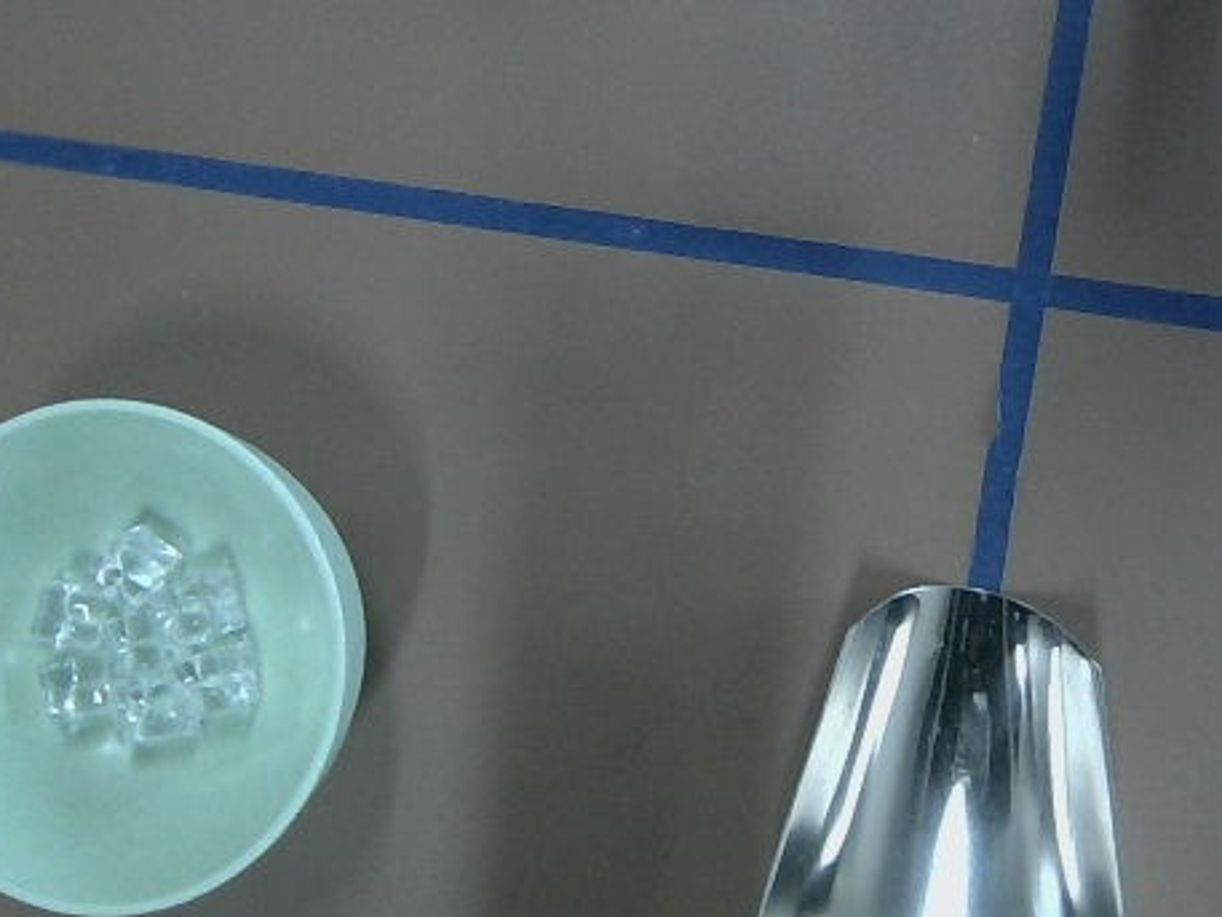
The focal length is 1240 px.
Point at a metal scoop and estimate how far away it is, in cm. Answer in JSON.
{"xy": [945, 912], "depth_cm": 33.1}
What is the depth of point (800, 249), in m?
0.371
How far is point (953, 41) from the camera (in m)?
0.368
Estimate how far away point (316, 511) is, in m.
0.361
